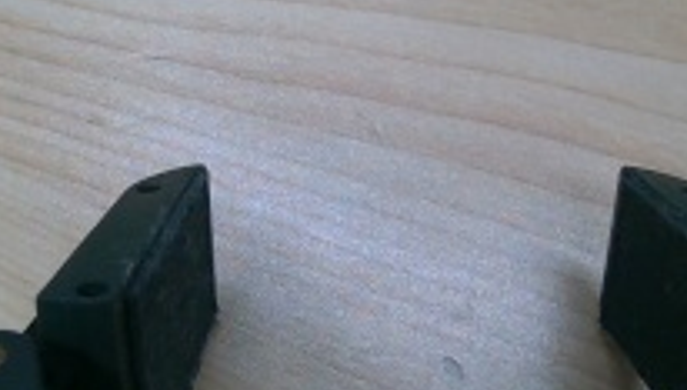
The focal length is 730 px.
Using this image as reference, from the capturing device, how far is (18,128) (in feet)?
0.416

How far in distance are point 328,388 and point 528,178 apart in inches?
1.89

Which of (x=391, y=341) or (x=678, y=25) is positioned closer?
(x=391, y=341)

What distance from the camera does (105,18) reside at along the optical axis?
0.139 meters

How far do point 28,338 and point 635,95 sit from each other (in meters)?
0.108

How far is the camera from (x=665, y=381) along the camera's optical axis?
81mm

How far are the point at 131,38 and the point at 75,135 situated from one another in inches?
0.89

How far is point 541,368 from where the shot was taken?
0.105 metres

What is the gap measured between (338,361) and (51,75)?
0.245 ft

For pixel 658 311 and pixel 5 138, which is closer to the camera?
pixel 658 311

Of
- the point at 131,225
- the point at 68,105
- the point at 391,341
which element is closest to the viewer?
the point at 131,225

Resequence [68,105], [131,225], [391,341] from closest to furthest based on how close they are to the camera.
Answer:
1. [131,225]
2. [391,341]
3. [68,105]

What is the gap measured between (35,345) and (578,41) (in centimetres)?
10.9

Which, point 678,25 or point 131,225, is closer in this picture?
point 131,225

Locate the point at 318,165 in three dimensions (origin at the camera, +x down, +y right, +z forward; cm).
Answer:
(-0.5, -0.4, 12.3)

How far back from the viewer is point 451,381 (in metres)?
0.104

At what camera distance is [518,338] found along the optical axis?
0.108 metres

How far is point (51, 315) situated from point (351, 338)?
5.2 centimetres

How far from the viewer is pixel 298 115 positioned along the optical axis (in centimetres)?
12.8

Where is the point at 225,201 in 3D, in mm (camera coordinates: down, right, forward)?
(1, -19, 120)

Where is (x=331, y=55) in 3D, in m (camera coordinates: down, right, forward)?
(-0.026, -0.002, 0.134)

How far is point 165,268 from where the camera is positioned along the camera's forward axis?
7.5cm

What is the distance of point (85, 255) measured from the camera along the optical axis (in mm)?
72
